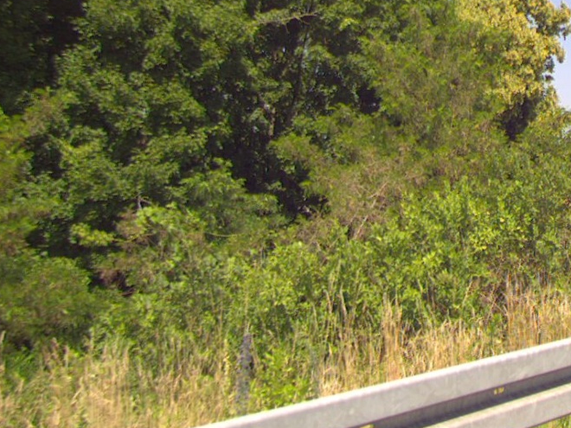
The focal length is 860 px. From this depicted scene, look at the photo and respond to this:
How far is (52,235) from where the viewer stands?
24984 millimetres

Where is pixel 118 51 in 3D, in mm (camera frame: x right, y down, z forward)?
(-4810, -4657, 26562)

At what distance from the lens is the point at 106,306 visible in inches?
401

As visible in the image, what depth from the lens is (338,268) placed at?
24.6 ft

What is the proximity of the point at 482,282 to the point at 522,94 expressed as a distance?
76.4ft

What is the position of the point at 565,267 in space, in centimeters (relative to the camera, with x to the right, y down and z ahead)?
(309, 59, 921)

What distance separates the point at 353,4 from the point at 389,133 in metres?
14.7

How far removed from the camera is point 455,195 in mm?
8632

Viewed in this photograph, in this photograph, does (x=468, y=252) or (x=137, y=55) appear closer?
(x=468, y=252)

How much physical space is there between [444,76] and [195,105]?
15126mm

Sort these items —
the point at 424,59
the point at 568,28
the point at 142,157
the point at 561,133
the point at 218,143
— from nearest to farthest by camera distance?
1. the point at 561,133
2. the point at 424,59
3. the point at 142,157
4. the point at 218,143
5. the point at 568,28

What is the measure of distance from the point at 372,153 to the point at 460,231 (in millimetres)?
1725

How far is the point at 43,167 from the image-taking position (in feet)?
86.2

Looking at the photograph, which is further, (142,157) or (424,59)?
(142,157)

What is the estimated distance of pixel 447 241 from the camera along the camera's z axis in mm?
8448

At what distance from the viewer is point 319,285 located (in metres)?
7.79

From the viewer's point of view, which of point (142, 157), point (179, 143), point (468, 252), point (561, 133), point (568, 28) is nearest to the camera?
point (468, 252)

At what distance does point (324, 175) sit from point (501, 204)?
2.37 m

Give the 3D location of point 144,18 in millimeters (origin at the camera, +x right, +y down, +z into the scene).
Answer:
(-4040, -5521, 25989)

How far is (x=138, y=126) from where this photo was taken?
25.3 metres

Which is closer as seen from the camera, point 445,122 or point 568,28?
point 445,122

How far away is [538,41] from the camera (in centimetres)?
3081

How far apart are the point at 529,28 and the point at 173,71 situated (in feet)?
45.7
